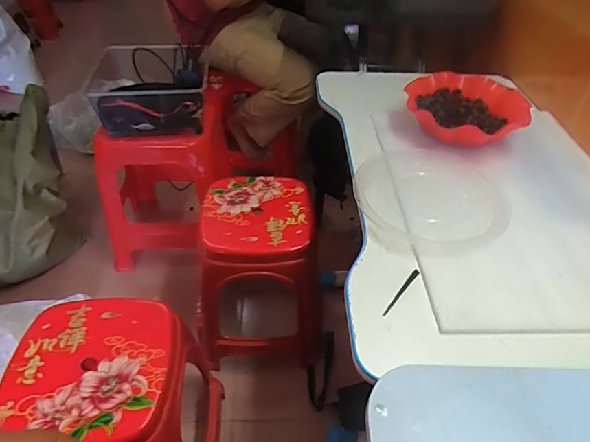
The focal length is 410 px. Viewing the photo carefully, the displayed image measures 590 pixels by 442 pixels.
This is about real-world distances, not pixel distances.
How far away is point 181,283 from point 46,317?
61.6cm

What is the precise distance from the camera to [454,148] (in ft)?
2.33

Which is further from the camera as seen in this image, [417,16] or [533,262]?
[417,16]

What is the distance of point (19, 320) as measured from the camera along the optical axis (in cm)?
125.1

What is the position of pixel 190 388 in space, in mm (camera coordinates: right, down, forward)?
(-278, 445, 1093)

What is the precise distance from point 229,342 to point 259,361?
0.12 meters

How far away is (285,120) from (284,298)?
602mm

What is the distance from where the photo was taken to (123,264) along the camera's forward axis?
1.38m

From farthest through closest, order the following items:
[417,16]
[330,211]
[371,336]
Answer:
1. [330,211]
2. [417,16]
3. [371,336]

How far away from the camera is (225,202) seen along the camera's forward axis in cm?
98.9

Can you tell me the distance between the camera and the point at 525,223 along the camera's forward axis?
0.60 m

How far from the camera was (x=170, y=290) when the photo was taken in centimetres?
137.9

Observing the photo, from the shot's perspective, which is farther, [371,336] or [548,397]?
[371,336]

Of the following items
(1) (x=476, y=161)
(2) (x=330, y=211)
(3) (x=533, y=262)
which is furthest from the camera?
(2) (x=330, y=211)

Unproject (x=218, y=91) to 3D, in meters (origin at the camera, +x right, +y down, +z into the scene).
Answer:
(-0.257, -0.436, 1.384)

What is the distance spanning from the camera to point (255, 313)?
143.2 cm

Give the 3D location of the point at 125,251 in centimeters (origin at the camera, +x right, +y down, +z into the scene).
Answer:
(-56.1, 10.1, 135.9)

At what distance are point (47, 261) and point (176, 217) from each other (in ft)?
1.55

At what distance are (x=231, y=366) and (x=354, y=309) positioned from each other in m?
0.72

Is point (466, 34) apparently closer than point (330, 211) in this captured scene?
Yes

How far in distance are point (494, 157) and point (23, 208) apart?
4.501ft

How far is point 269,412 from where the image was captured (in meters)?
1.08

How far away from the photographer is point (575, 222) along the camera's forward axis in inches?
23.91
